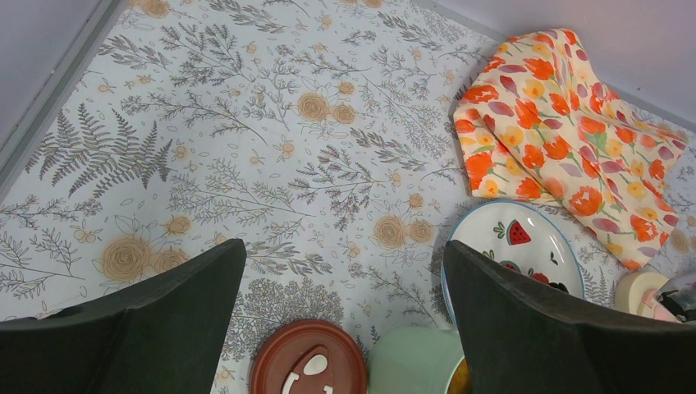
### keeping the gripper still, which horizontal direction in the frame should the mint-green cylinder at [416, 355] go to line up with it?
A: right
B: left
B

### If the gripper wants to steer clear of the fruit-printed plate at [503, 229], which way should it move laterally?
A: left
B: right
A

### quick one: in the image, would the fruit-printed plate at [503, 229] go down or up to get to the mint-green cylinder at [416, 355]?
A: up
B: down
B

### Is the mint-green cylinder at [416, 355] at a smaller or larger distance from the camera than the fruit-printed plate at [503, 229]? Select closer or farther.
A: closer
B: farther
A

